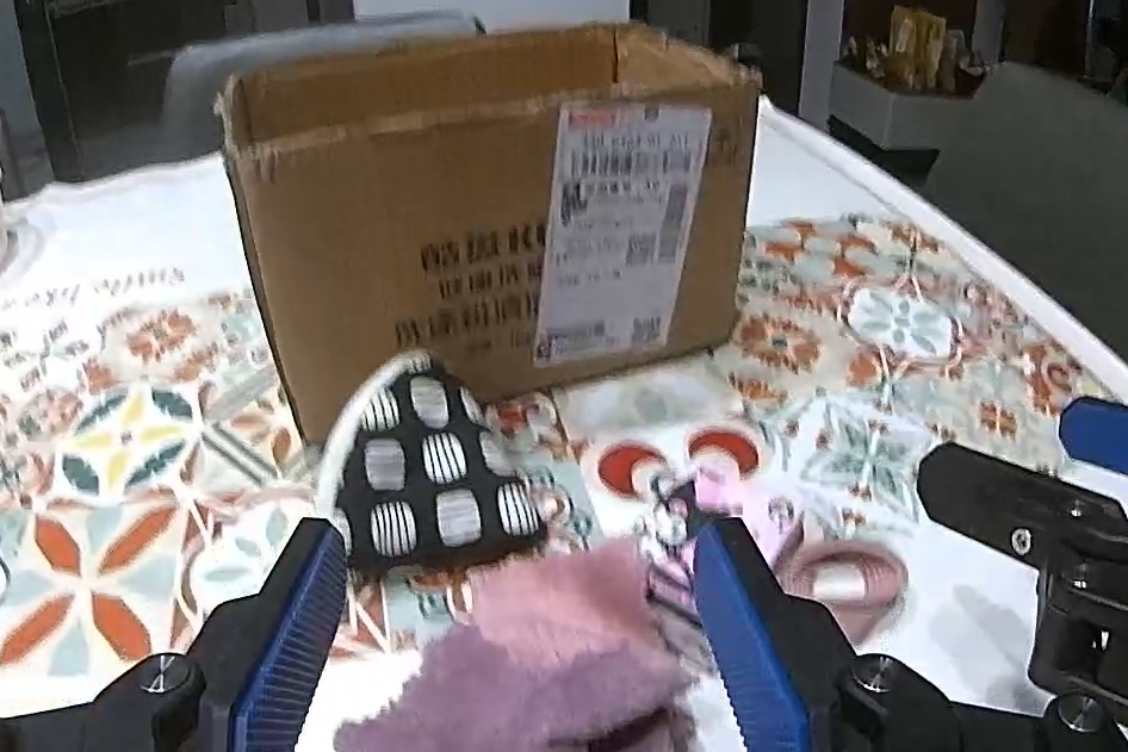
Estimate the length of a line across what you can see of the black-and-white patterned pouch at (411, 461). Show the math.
True size ≈ 8.3 cm
Edge pixels: (373, 375), (461, 572)
Size in pixels = sqrt((461 - 373)^2 + (572 - 375)^2) = 216 px
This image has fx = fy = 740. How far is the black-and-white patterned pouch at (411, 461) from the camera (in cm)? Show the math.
Depth = focal length * true size / size in pixels = 740 * 8.3 / 216 = 28.4 cm
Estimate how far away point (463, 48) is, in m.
0.389
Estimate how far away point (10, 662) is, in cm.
22.9
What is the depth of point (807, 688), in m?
0.074
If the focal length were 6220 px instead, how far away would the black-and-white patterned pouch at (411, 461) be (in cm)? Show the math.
Depth = focal length * true size / size in pixels = 6220 * 8.3 / 216 = 239.0 cm
